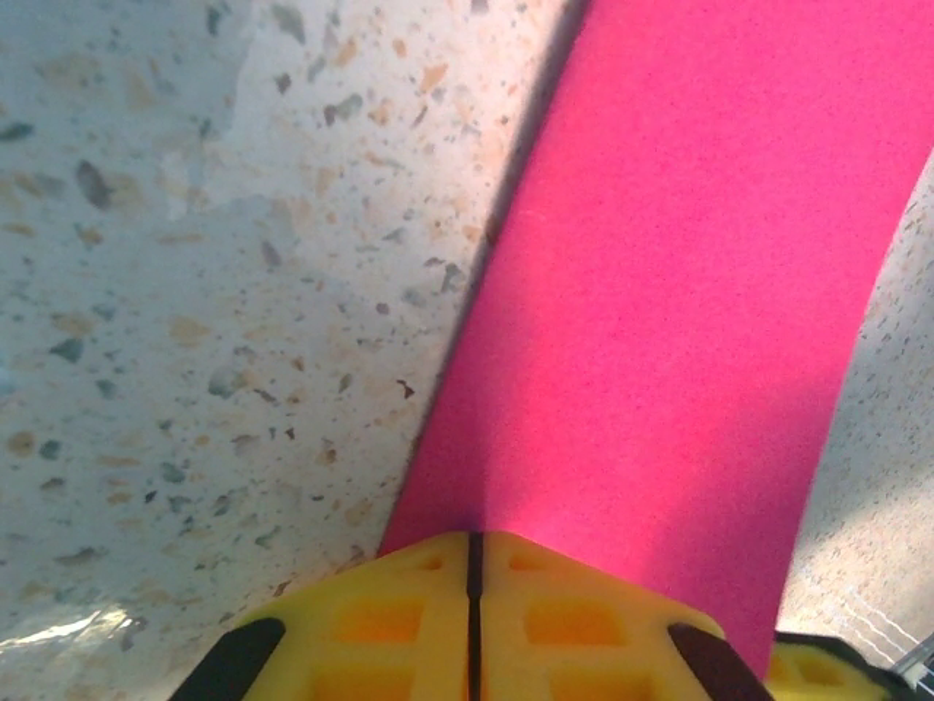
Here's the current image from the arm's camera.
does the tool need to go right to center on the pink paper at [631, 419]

Yes.

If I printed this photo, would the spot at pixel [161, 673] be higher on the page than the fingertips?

No.

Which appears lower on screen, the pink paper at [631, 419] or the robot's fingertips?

The robot's fingertips.

